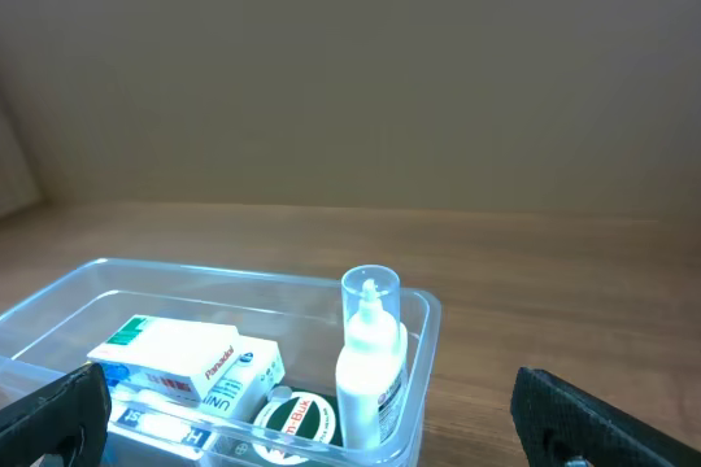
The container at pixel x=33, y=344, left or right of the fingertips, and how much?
9.2 inches left

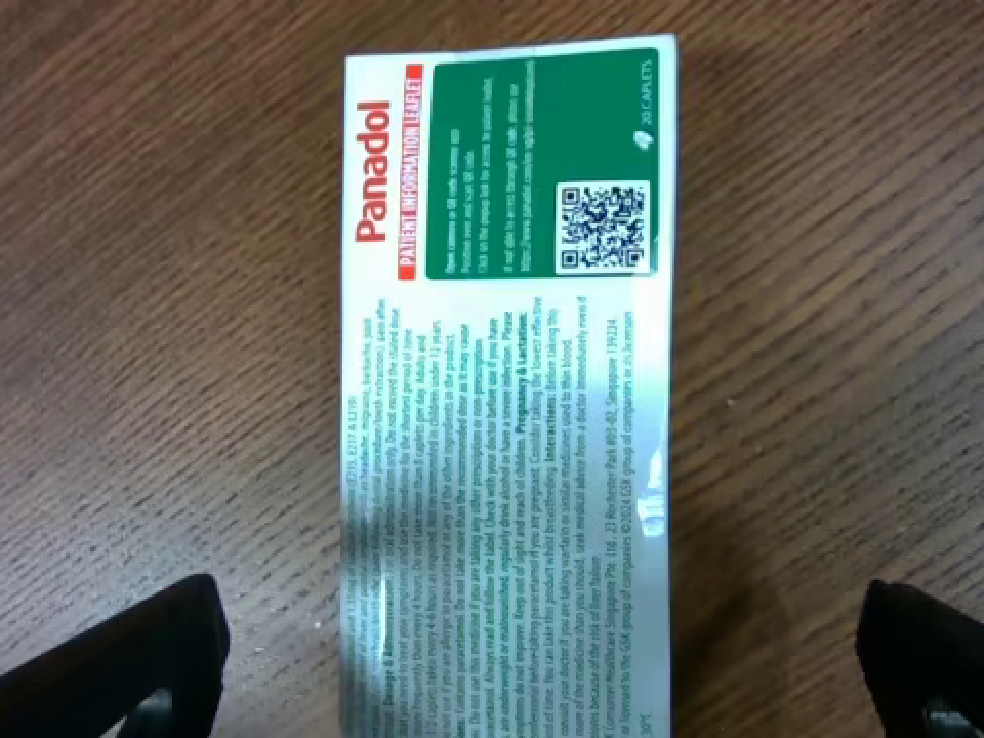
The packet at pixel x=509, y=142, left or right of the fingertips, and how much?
0.3 inches left

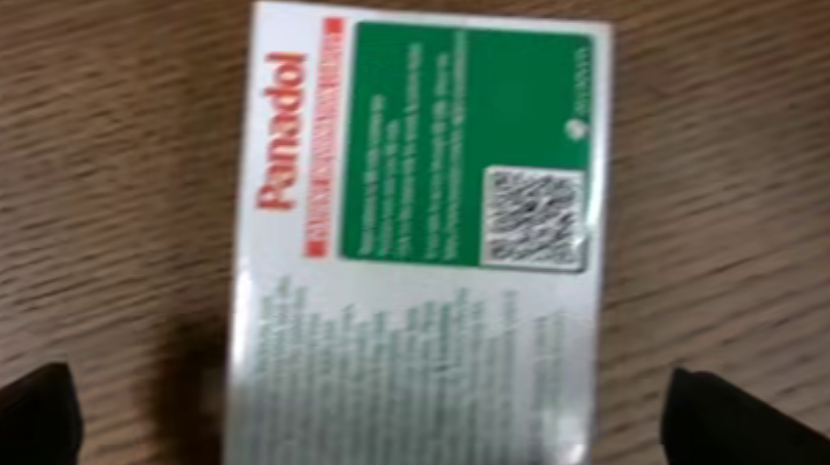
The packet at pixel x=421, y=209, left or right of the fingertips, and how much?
0.2 inches right

